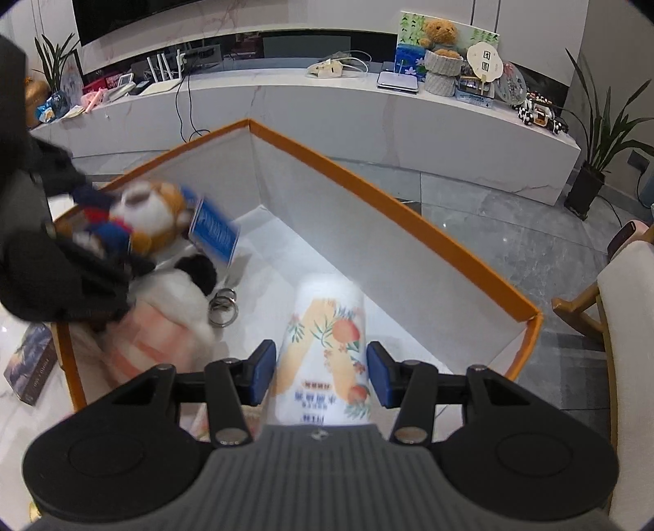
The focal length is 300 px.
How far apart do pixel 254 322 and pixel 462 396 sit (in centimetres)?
20.3

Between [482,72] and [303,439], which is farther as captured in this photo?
[482,72]

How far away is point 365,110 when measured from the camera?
0.950 meters

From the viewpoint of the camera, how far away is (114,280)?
13.8 cm

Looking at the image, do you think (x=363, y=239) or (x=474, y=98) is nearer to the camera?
(x=363, y=239)

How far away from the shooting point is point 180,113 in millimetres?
1076

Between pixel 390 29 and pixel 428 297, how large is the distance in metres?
1.181

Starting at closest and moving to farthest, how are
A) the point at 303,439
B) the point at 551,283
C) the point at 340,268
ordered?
the point at 303,439 → the point at 340,268 → the point at 551,283

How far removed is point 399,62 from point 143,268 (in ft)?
3.987

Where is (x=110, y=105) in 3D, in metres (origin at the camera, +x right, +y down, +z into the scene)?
(-1.037, -0.829, 1.059)

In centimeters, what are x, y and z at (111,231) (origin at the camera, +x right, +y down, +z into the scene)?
(-13.4, -2.7, 16.1)

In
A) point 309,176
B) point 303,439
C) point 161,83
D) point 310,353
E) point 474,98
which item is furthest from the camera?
point 161,83

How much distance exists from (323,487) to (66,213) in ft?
0.893

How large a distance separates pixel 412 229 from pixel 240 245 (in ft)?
0.628

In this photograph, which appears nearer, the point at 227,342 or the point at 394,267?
the point at 394,267

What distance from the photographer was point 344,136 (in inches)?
41.33

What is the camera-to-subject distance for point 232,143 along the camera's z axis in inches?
10.61

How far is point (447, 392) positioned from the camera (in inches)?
3.33

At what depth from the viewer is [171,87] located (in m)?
1.027

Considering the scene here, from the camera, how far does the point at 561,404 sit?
544 mm

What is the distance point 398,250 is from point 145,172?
218 millimetres

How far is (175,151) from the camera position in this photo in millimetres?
235

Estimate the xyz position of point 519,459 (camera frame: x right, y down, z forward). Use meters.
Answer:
(0.038, 0.036, 0.042)
